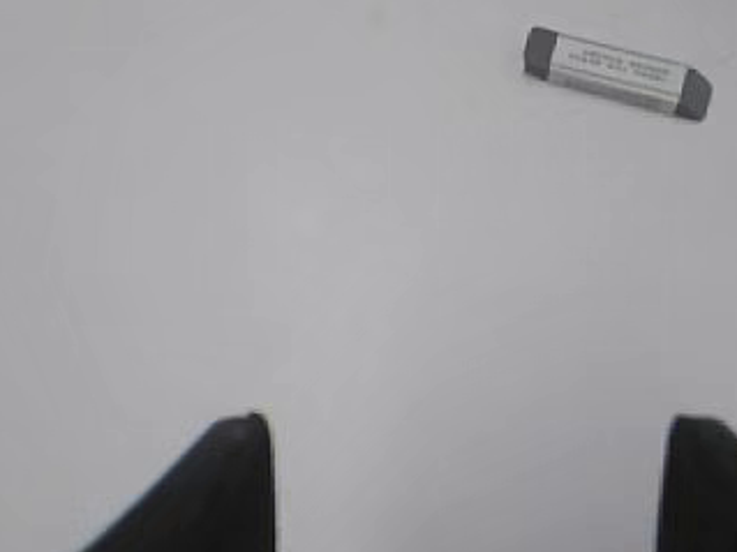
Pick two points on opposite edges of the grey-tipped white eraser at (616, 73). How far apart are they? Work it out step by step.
Actual span ~ 6.5 cm
Endpoints: (526, 48), (710, 99)
Apparent span = sqrt((710 - 526)**2 + (99 - 48)**2) = 191 px
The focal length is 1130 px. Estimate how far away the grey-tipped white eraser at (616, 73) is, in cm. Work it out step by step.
Distance = focal length * actual span / apparent span = 1130 * 6.5 / 191 = 38.5 cm
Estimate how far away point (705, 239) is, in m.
0.370
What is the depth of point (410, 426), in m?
0.346
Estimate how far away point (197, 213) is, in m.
0.372
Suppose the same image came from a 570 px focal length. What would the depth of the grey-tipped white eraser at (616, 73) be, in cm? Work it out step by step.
Distance = focal length * actual span / apparent span = 570 * 6.5 / 191 = 19.4 cm
